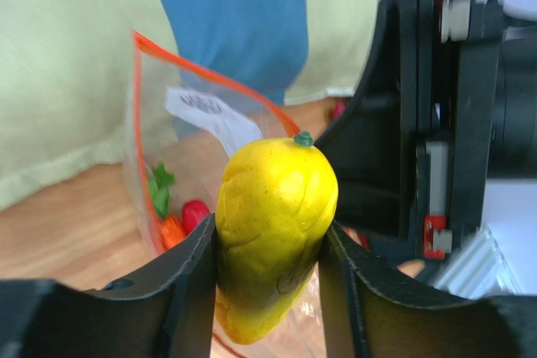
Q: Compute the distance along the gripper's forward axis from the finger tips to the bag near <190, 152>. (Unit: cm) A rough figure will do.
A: 21
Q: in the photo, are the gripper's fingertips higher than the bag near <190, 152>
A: no
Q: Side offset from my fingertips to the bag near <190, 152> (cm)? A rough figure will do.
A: 11 left
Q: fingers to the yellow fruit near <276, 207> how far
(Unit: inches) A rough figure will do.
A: 2
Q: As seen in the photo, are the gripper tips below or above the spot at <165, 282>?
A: above
